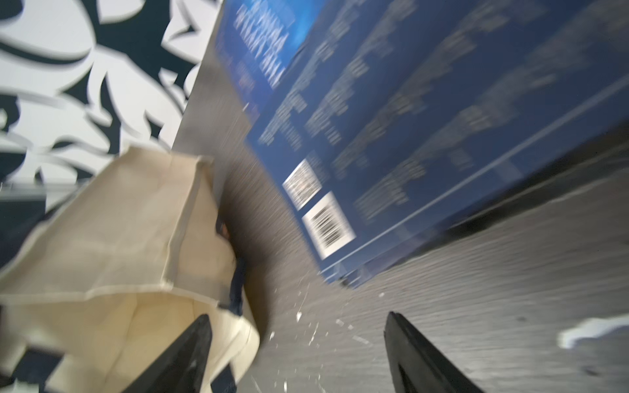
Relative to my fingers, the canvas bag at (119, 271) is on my left.
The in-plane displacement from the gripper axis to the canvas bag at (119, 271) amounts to 19 cm to the left and 8 cm down.
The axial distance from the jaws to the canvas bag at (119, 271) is 11 cm.
